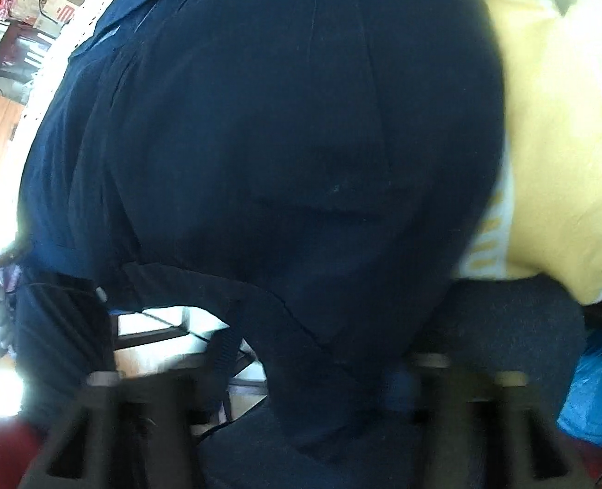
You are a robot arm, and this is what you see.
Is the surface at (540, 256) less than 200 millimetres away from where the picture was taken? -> Yes.
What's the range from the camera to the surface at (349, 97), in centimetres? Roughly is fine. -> Approx. 10 centimetres.
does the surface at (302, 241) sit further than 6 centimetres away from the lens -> Yes.
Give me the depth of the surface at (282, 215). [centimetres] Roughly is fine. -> Approx. 12 centimetres.
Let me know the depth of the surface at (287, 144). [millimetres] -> Approx. 109 millimetres.
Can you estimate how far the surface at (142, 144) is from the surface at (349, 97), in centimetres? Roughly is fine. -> Approx. 13 centimetres.
